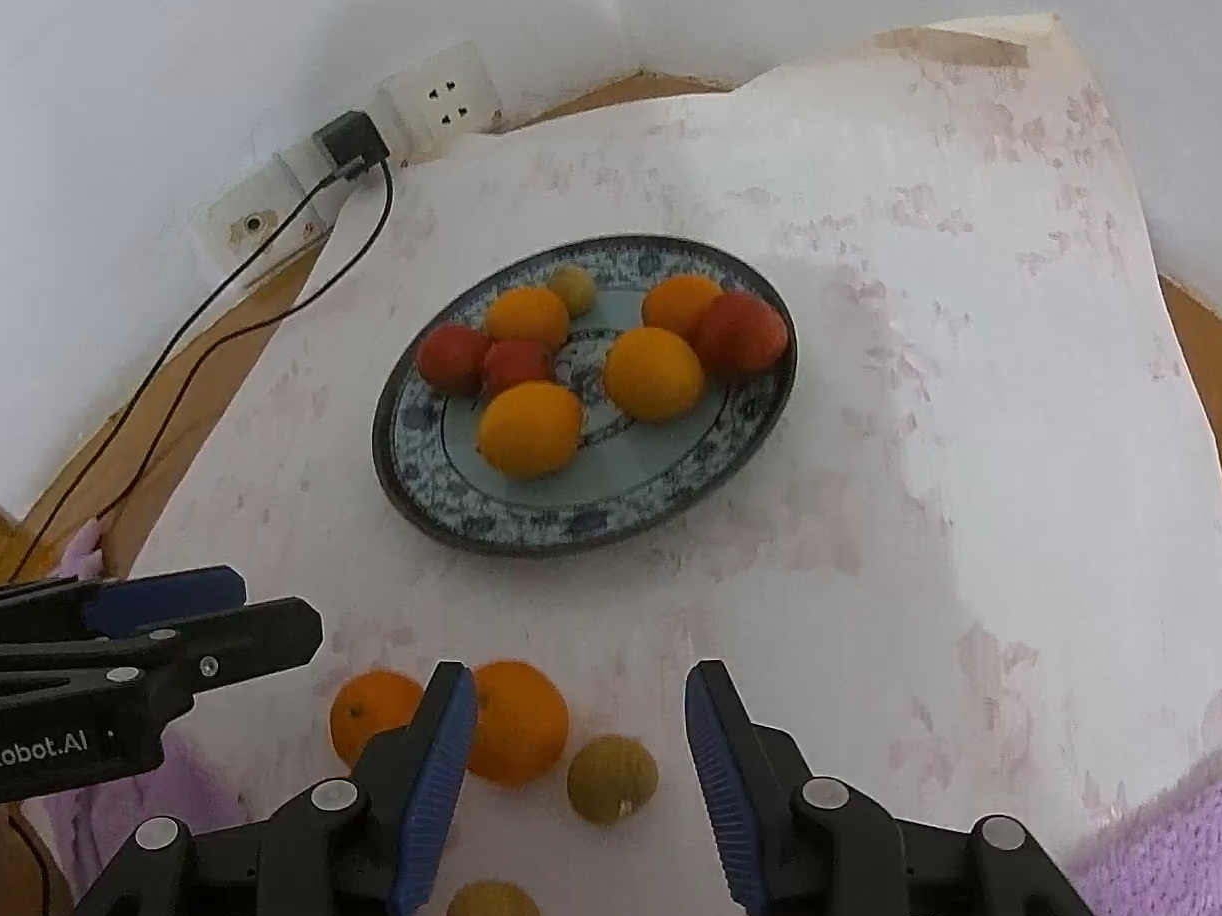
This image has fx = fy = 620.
Query: If you swept your eyes up from the bottom edge of the picture, which of the orange fruit at (524, 721) or the yellow fruit at (652, 378) would you come to first? Answer in JSON.
Result: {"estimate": "the orange fruit"}
Query: Zoomed in at the top of this image and scrolling down, which of the yellow fruit at (652, 378) or the small yellow-green fruit at (613, 775) comes into view first? Answer in JSON.
Result: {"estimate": "the yellow fruit"}
